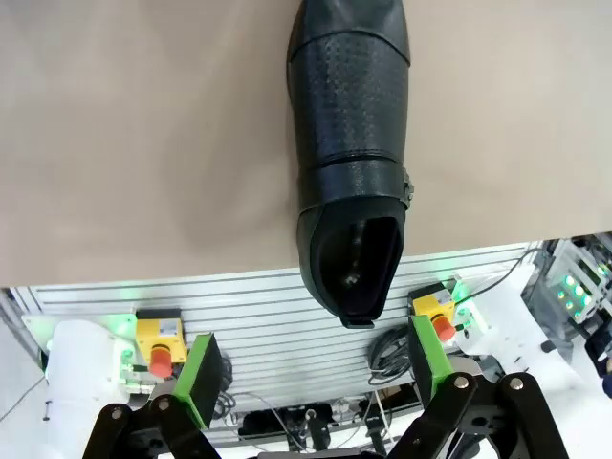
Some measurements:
Operator: How far from the camera would you say pixel <456, 42> is? Reply in plain English.
Robot: The estimated depth of pixel <456, 42> from the camera is 23.3 centimeters.
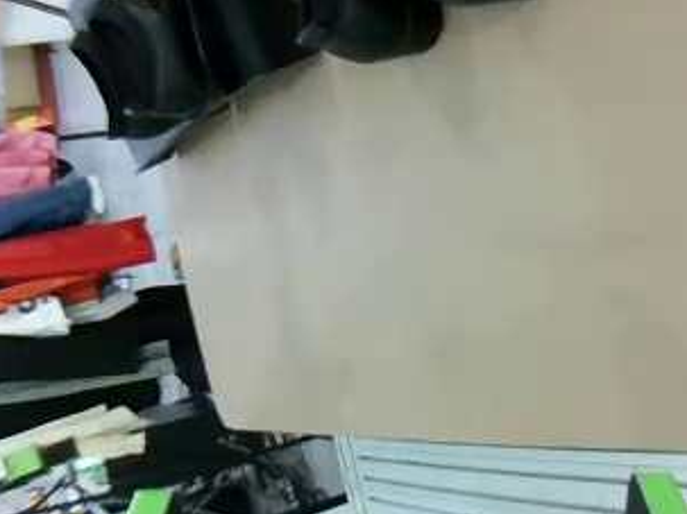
Operator: How far from the camera would you say pixel <663, 460> is? Reply in plain English.
Robot: The estimated depth of pixel <663, 460> from the camera is 64.3 centimeters.
